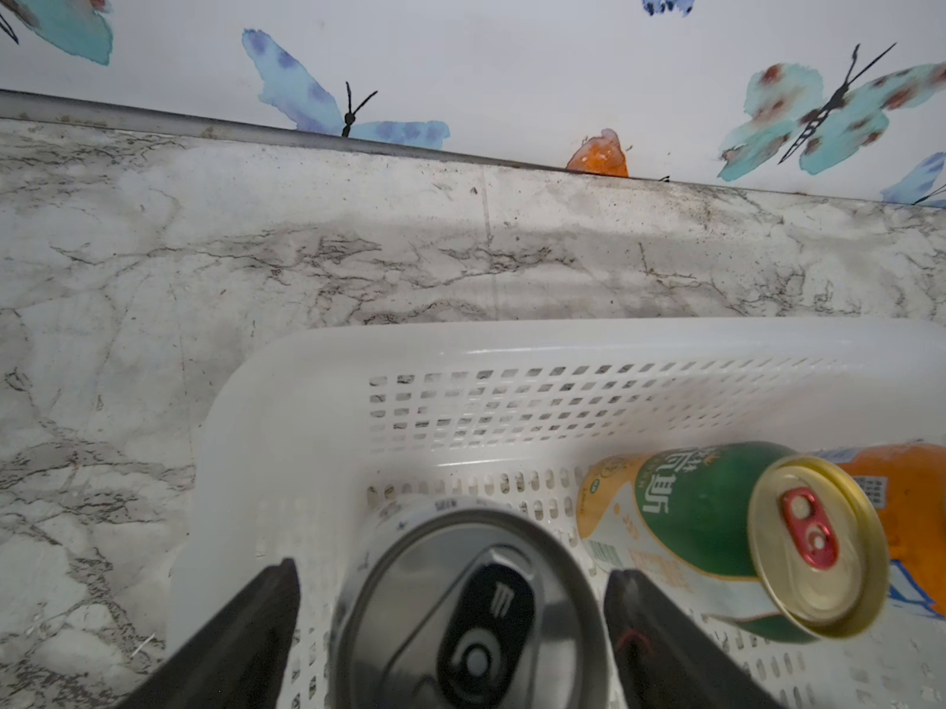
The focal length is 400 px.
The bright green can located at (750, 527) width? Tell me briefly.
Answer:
roughly 0.064 meters
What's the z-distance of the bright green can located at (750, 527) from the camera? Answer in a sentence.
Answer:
The camera is 0.127 meters from the bright green can located at (750, 527).
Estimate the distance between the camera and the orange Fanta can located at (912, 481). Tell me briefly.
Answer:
0.154 meters from the camera.
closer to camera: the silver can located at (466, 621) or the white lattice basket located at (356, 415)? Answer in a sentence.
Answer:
It's the silver can.
